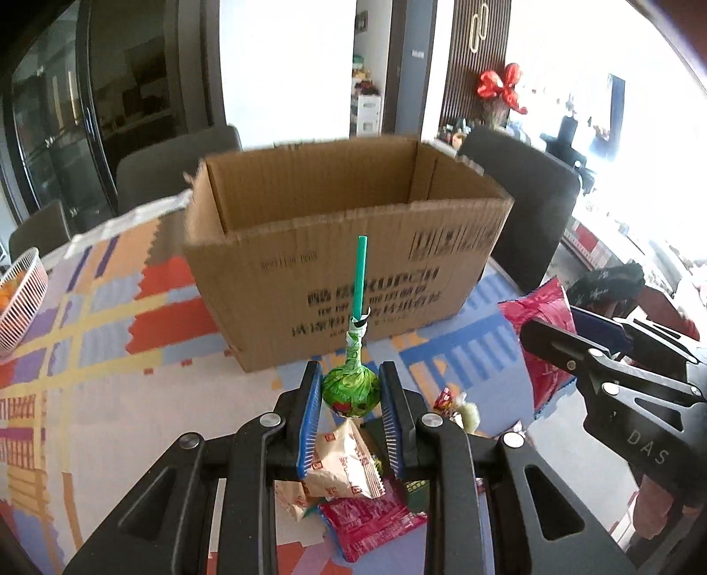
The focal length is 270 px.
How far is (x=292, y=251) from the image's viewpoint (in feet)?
0.47

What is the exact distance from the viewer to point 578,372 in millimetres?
90

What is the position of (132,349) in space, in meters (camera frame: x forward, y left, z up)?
(0.237, 0.253, -0.056)

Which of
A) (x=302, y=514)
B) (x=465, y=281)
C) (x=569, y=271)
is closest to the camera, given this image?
(x=302, y=514)

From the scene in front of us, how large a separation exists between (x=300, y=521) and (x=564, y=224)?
71.9 cm

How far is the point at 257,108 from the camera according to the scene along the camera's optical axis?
0.95 meters

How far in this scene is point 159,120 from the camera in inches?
75.14

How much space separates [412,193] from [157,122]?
326.2cm

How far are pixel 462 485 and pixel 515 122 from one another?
11.505 ft

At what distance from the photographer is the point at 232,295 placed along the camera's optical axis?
0.15m

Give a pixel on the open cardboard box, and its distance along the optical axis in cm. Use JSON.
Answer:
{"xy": [335, 265], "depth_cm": 16.3}

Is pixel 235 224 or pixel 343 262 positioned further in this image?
pixel 235 224

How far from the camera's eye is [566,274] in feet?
4.91

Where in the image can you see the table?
(110, 376)

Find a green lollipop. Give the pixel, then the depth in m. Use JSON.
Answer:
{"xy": [351, 389], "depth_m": 0.107}

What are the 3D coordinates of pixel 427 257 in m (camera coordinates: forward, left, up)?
(0.185, -0.055, 0.031)

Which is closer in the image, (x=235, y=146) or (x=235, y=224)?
(x=235, y=224)

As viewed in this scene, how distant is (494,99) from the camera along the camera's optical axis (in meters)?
1.71

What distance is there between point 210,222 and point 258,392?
0.15 m

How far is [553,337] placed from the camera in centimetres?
10.6
